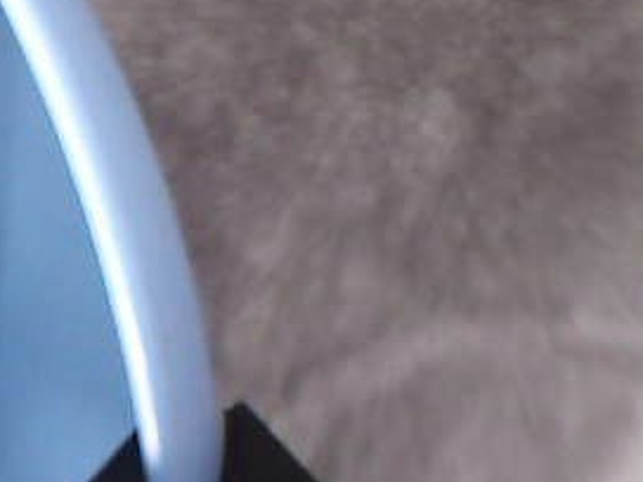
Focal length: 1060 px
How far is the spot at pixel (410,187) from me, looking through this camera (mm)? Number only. 150
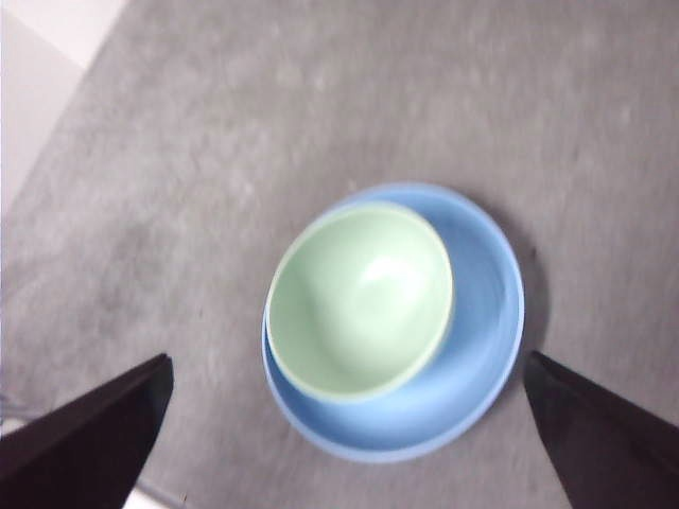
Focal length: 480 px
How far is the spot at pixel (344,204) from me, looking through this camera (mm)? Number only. 421
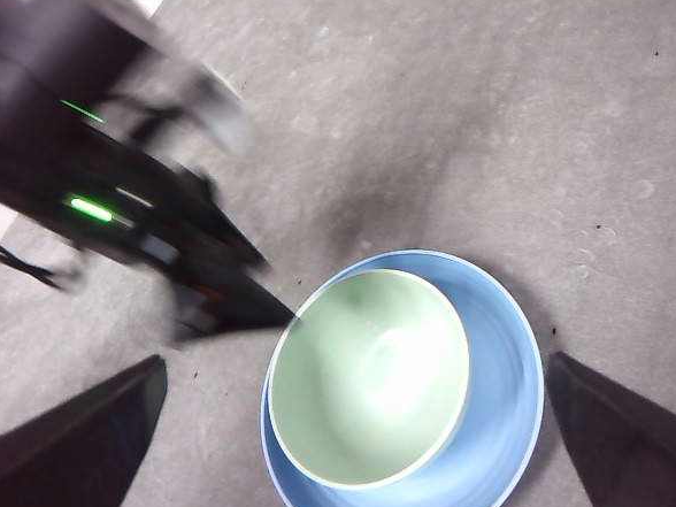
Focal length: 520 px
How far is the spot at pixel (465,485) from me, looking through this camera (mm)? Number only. 310
